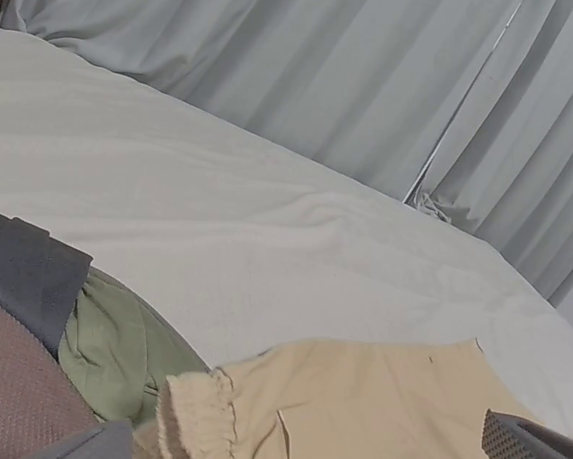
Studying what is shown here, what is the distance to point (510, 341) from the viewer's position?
0.651 metres

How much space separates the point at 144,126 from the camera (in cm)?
67.4

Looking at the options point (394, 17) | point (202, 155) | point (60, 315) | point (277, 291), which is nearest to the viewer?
point (60, 315)

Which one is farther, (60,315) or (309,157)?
(309,157)

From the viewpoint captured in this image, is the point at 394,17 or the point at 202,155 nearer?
the point at 202,155

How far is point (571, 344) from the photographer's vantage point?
0.886m

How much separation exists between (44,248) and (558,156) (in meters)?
1.853

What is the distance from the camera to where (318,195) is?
2.822 feet

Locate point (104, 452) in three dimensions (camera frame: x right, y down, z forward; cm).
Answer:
(-4.5, 5.4, 7.9)

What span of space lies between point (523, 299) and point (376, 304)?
0.802 m

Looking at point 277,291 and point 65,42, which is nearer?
point 277,291

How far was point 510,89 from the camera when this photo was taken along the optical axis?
4.051 feet

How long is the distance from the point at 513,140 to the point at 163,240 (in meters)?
1.432

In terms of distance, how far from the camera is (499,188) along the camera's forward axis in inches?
57.33

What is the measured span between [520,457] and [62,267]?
0.264 meters

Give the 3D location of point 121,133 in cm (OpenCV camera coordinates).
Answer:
(-27.1, -15.7, 58.3)

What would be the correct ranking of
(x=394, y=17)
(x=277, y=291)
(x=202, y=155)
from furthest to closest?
(x=394, y=17) → (x=202, y=155) → (x=277, y=291)

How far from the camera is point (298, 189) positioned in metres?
0.821

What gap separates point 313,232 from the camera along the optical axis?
634mm

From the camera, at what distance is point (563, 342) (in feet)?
2.798

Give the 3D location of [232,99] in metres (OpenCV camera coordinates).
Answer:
(-0.162, -0.388, 1.093)

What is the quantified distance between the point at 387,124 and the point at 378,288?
0.834m

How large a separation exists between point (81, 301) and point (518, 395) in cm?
57.3
